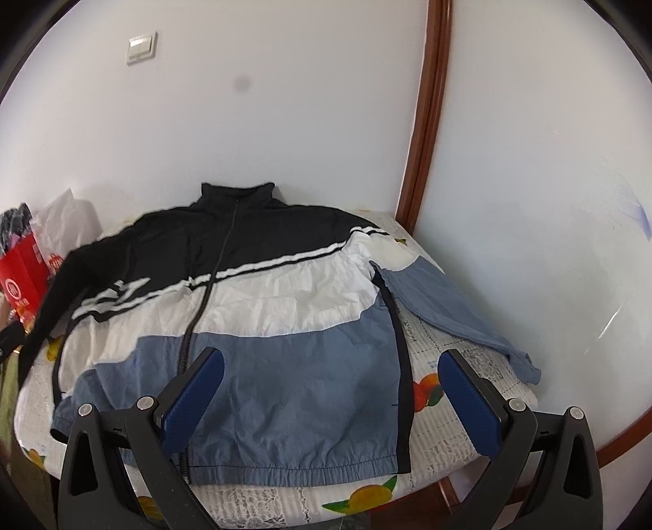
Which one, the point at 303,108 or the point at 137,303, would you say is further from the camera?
the point at 303,108

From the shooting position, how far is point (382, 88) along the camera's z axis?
1.748 feet

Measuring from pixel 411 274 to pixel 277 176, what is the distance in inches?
16.83

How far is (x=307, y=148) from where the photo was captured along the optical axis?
0.60 metres

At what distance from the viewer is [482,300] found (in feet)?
1.70

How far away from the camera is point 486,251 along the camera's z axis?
0.50 metres

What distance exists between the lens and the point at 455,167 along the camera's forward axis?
54.7 cm

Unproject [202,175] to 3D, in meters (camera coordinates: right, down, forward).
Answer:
(-0.340, -0.272, 0.573)

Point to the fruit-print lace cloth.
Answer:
(366, 501)

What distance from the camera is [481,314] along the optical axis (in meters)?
0.43

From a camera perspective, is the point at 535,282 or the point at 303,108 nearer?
the point at 535,282

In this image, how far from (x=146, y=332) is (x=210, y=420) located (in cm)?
15.3

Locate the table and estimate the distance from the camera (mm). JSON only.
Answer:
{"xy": [443, 432], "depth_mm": 253}

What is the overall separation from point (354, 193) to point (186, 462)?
72.9 centimetres

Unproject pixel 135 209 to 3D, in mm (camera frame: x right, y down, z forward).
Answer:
(-573, -200, 559)

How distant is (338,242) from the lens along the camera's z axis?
0.55 meters

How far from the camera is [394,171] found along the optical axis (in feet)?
2.28

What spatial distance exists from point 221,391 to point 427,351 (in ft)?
0.96

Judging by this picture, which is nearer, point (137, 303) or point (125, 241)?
point (137, 303)
